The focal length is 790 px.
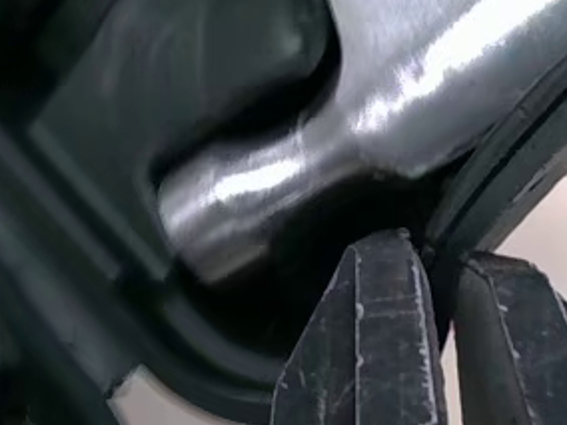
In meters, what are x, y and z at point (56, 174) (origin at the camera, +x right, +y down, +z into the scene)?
(-0.042, -0.007, 0.154)

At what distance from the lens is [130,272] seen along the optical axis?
0.149 meters

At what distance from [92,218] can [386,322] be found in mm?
87

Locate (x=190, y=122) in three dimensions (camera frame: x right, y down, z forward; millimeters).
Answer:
(-16, -16, 143)

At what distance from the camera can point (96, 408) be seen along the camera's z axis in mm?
142

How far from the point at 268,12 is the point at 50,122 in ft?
0.164

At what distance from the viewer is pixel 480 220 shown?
0.111 m

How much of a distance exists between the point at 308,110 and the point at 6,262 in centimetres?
6.2

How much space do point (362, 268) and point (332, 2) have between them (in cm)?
4.9

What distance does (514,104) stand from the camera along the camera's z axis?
108 mm

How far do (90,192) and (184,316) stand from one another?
3.0cm

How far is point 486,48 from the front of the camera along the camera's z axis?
10.9 centimetres

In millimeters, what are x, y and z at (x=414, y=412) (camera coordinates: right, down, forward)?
(11, 17, 66)

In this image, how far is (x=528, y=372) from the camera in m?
0.071

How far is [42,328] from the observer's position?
0.474 feet

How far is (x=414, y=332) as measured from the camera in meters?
0.076

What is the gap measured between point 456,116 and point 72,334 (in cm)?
7.8

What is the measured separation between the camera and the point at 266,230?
13.4 cm
